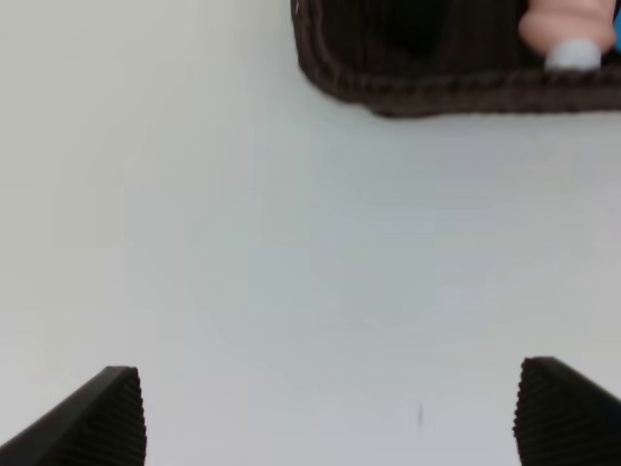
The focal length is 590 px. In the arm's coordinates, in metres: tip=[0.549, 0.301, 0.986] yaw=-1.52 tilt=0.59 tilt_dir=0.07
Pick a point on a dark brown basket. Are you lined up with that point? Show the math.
Dark brown basket: at (427, 93)
Going straight down, the gripper lands at: (324, 358)
Error right in the picture ≈ 0.049 m
Error up in the picture ≈ 0.127 m
Picture right, in the arm's axes = (cos(yaw), sin(yaw)) = (cos(-1.52), sin(-1.52)) = (0.051, -0.999)
Picture up, in the arm's axes = (-sin(yaw), cos(yaw)) = (0.999, 0.051)
Move = error right × picture right + error up × picture up = 0.049 × (0.051, -0.999) + 0.127 × (0.999, 0.051) = (0.129, -0.042) m
Goal = tip + move = (0.549, 0.301) + (0.129, -0.042) = (0.678, 0.259) m
Length of the move = √(0.129² + (-0.042)²) = 0.136 m
Lined up (within 0.02 m)? 0.136 ≥ 0.02, so no
